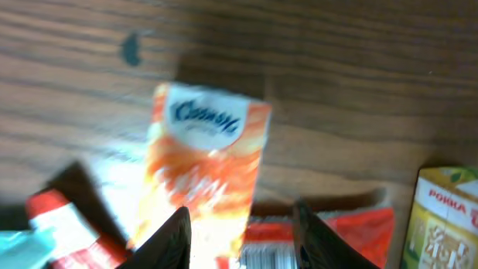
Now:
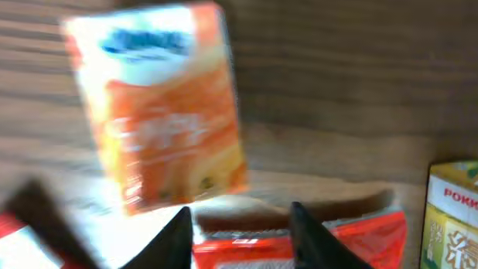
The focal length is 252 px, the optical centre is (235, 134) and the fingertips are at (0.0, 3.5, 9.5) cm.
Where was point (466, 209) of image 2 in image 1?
[446, 208]
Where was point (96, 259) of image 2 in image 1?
[123, 235]
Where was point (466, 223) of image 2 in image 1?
[444, 220]
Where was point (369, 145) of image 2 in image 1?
[367, 149]
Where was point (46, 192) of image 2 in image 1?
[85, 174]
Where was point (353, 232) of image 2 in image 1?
[348, 223]
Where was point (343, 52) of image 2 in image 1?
[351, 66]
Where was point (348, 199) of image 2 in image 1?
[345, 194]
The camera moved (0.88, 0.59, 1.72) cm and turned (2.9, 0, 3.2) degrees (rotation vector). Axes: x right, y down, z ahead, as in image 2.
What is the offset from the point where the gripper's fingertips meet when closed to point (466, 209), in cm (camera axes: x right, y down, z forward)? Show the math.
Same point in image 1: (446, 208)
Lens distortion: small
With the camera's turn undone = (446, 208) rotated by (-2.9, 0, -3.2) degrees = (453, 210)
Disparity in x = 453 - 466 = -13 px
Pixels from centre = 453 - 235 = 218 px
Depth = (focal length * move right - pixels from centre * move ahead) / disparity = (252 * 0.88 - 218 * 1.72) / (-13) = (221.76 - 374.96) / (-13) = -153.2 / (-13) = 11.8 cm
Right of the camera = (x - centre x) * depth / focal length = (466 - 235) * 11.8 / 252 = 10.8 cm
Down from the camera = (y - centre y) * depth / focal length = (209 - 134) * 11.8 / 252 = 3.5 cm
Offset = (right, down, depth) - fingertips = (10.8, 3.5, 11.8) - (0.0, 3.5, 9.5) = (10.8, 0.0, 2.3) cm
Is that point where the fingertips would close? no
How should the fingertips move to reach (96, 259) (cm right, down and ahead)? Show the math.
Same point in image 1: (123, 235)
Lens distortion: small
With the camera's turn undone = (123, 235) rotated by (-2.9, 0, -3.2) degrees = (127, 256)
Disparity in x = 127 - 96 = 31 px
Pixels from centre = 127 - 235 = -108 px
Depth = (focal length * move right - pixels from centre * move ahead) / disparity = (252 * 0.88 - (-108) * 1.72) / 31 = (221.76 - (-185.76)) / 31 = 407.52 / 31 = 13.1 cm
Right of the camera = (x - centre x) * depth / focal length = (96 - 235) * 13.1 / 252 = -7.2 cm
Down from the camera = (y - centre y) * depth / focal length = (259 - 134) * 13.1 / 252 = 6.5 cm
Offset = (right, down, depth) - fingertips = (-7.2, 6.5, 13.1) - (0.0, 3.5, 9.5) = (-7.2, 3.0, 3.6) cm
Is that point where the fingertips would close? no
